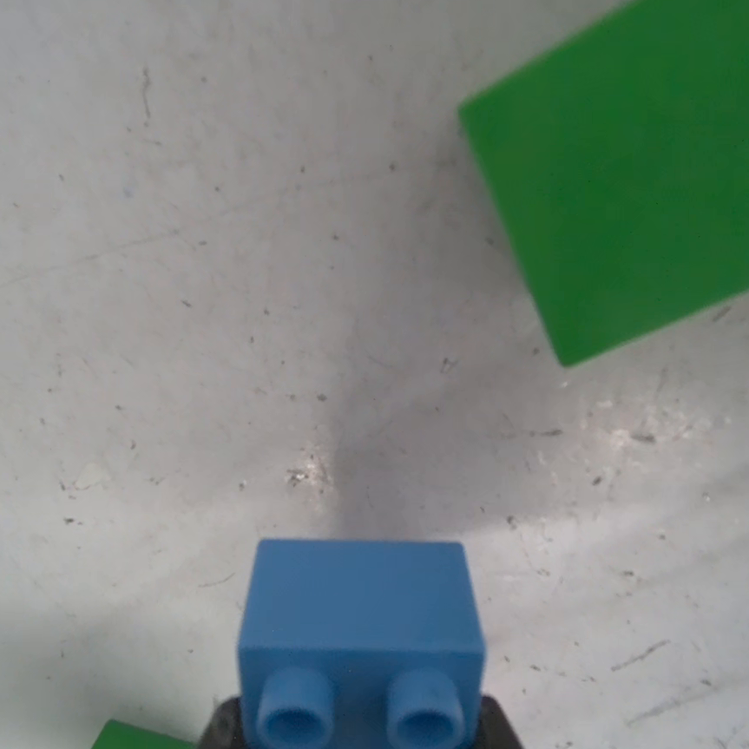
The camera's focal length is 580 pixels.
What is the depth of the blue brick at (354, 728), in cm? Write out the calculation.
Actual size ≈ 2.8 cm
Endpoints: (246, 728), (475, 728)
Apparent size = 475 - 246 = 229 px
Distance from the camera = focal length * actual size / apparent size = 580 * 2.8 / 229 = 7.1 cm
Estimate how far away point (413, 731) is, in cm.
7.3
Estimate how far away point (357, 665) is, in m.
0.076
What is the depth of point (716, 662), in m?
0.122
